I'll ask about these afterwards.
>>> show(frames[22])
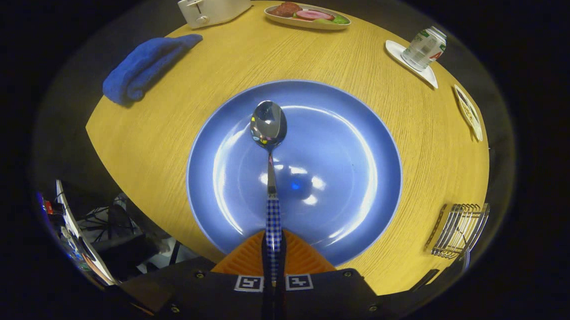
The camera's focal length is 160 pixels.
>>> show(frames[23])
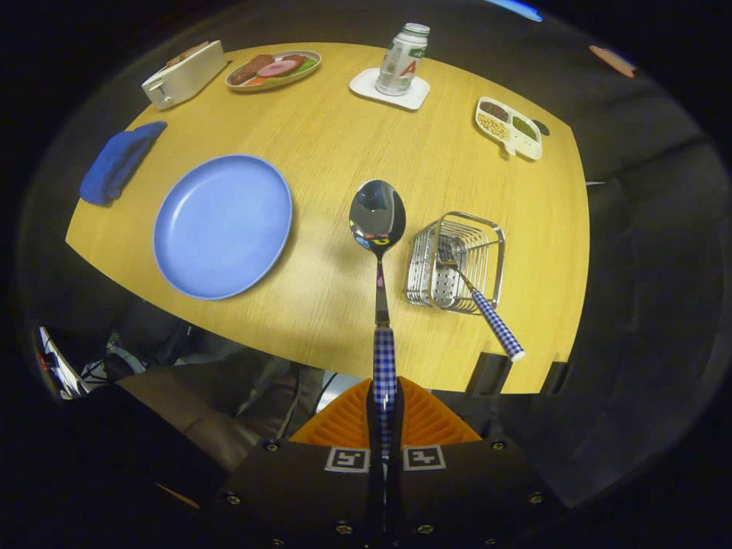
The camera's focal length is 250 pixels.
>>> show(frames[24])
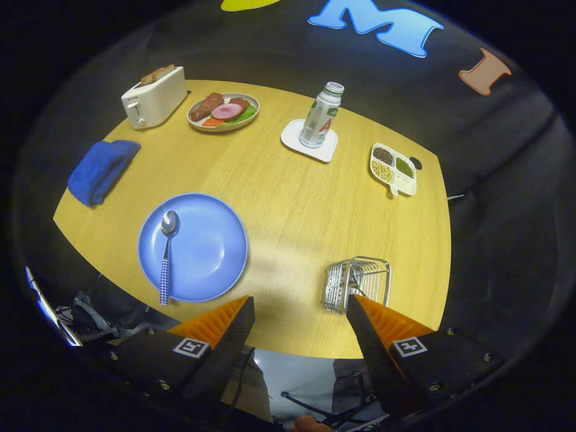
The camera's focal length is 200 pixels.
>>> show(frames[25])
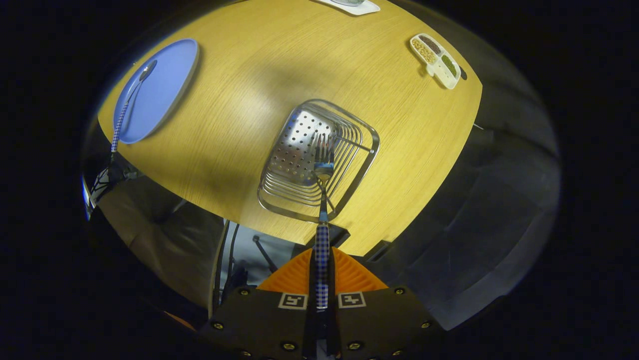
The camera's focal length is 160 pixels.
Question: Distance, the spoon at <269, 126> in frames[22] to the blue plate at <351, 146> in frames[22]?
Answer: Roughly 7.9 centimeters.

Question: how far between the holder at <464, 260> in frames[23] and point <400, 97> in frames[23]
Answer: Roughly 34.0 centimeters.

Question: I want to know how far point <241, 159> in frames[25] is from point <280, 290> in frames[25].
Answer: Roughly 18.2 centimeters.

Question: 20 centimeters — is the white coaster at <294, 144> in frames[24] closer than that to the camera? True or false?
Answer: False.

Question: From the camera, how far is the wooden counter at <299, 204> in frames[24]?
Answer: Roughly 38.1 centimeters.

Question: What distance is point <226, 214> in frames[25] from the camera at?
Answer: Roughly 22.6 centimeters.

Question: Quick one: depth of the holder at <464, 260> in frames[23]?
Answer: Roughly 30.6 centimeters.

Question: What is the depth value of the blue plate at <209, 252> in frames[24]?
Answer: Roughly 30.8 centimeters.

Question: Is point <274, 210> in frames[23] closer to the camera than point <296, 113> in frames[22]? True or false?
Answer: False.

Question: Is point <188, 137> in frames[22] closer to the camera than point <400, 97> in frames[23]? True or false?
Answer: True.

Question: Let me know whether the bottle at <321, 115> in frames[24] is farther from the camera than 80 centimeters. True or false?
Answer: False.

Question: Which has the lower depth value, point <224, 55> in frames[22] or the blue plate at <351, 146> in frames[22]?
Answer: The blue plate at <351, 146> in frames[22].

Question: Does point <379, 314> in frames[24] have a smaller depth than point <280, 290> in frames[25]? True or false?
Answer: False.

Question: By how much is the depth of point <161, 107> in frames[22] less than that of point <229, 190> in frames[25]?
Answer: 4.7 centimeters.

